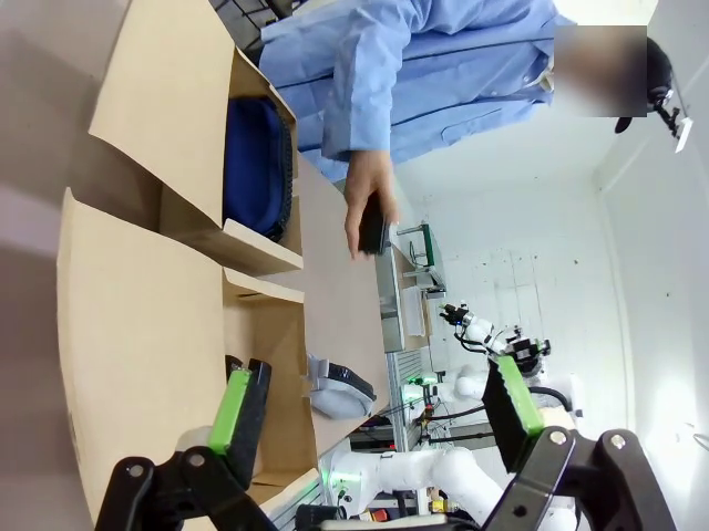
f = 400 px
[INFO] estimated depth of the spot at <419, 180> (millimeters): 3506
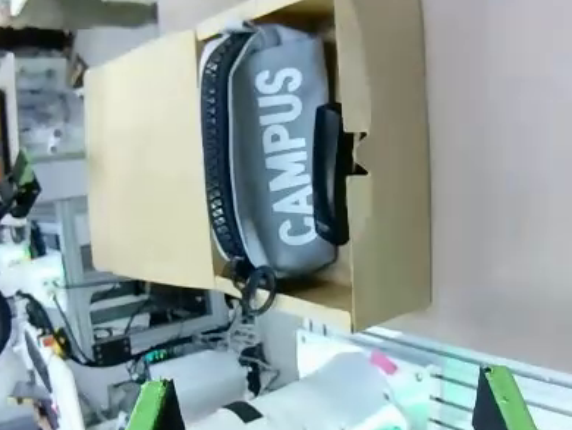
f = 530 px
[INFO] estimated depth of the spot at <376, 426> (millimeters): 560
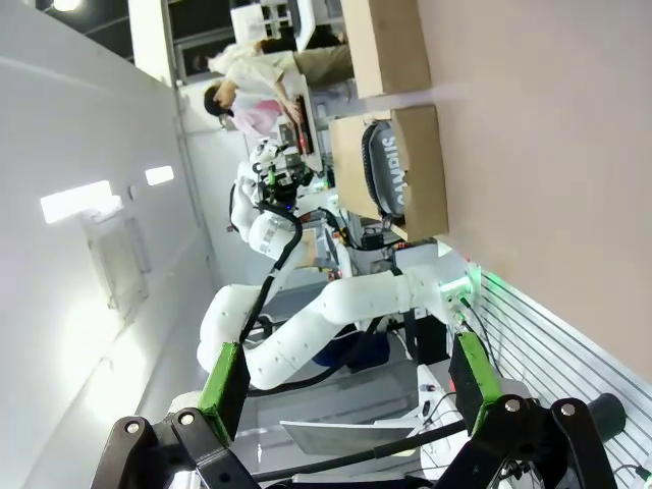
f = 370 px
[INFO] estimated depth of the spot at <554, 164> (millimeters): 355
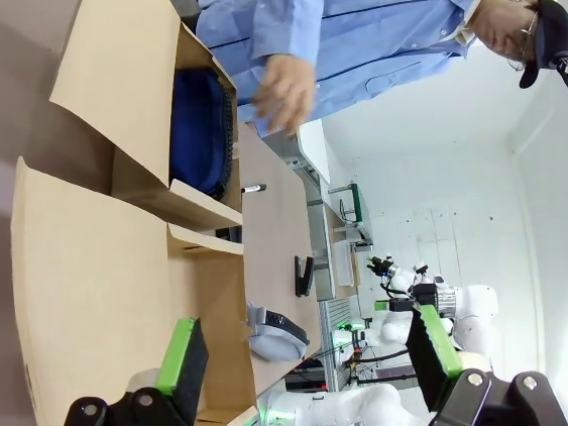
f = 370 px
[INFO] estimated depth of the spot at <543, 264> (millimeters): 2857
